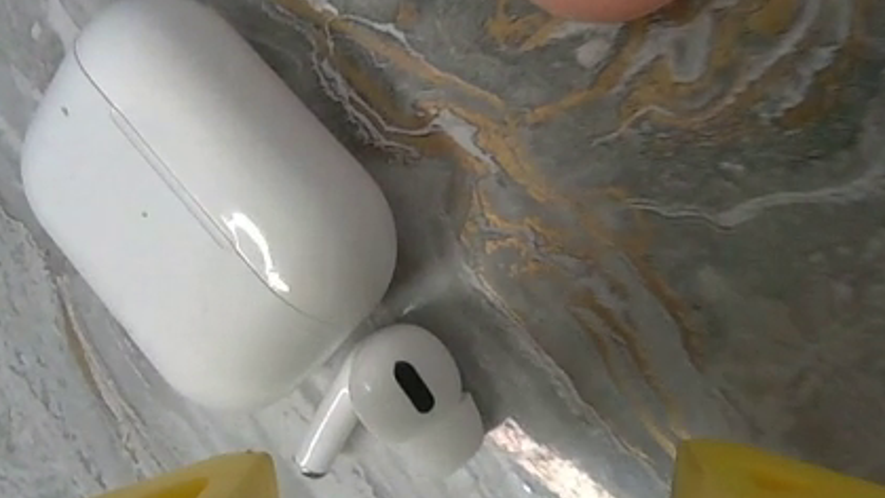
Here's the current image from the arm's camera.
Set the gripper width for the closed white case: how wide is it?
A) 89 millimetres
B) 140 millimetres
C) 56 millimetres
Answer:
C
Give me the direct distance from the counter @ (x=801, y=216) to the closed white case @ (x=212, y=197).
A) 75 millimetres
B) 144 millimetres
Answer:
A
